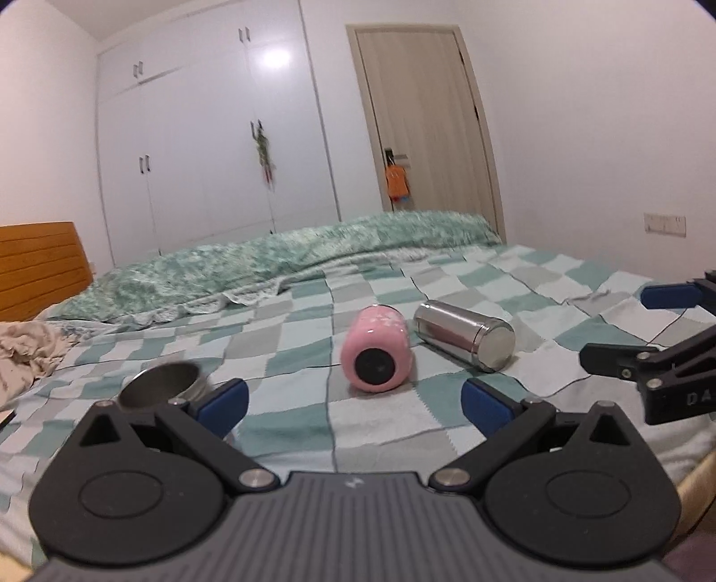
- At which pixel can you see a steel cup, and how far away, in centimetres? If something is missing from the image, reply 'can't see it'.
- (466, 335), 38.3 cm
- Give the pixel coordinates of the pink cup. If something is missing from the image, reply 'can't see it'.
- (378, 349)
